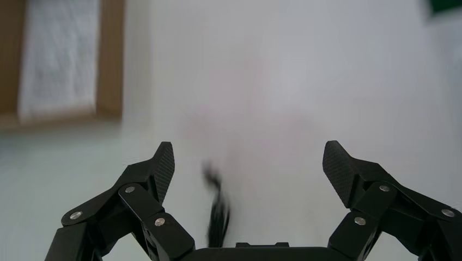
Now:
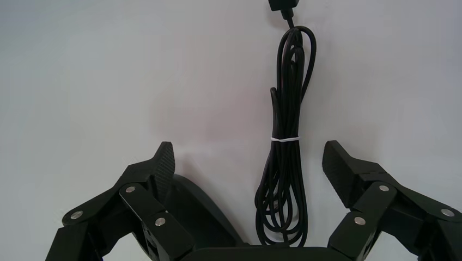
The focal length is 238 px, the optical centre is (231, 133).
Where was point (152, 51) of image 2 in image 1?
hidden
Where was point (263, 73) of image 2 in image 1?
[208, 196]
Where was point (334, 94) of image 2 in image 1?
[249, 213]
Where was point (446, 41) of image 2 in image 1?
[305, 189]
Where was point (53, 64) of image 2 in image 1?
[67, 171]
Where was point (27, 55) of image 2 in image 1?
[50, 163]
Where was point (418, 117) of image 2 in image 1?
[295, 232]
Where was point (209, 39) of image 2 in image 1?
[176, 170]
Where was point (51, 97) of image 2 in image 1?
[60, 194]
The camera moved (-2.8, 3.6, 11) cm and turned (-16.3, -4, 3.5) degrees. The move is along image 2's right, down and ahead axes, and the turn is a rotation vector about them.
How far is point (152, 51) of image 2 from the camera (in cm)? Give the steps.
In image 1: hidden, so can't triangulate
Depth ≈ 18.7 cm
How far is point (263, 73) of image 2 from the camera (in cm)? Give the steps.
In image 1: (208, 196)
Lens distortion: small
With the camera's turn undone = (208, 196) rotated by (16.3, 4, -3.5) degrees = (227, 128)
Parallax in y = 128 - 73 = 55 px
Pixels from centre = 128 - 133 = -5 px
Depth = (focal length * move down - pixels from centre * move ahead) / parallax = (238 * 3.6 - (-5) * 11) / 55 = (856.8 - (-55)) / 55 = 911.8 / 55 = 16.6 cm
